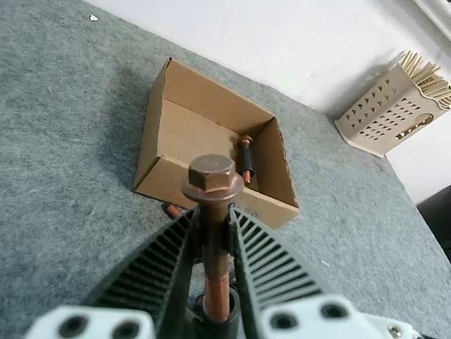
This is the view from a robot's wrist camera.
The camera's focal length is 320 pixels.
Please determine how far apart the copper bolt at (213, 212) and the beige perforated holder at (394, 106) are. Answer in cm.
56.7 centimeters.
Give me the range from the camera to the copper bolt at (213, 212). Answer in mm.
117 millimeters.
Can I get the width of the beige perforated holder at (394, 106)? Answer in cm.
15.5 centimeters.
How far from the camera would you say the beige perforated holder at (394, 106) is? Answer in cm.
57.4 centimeters.
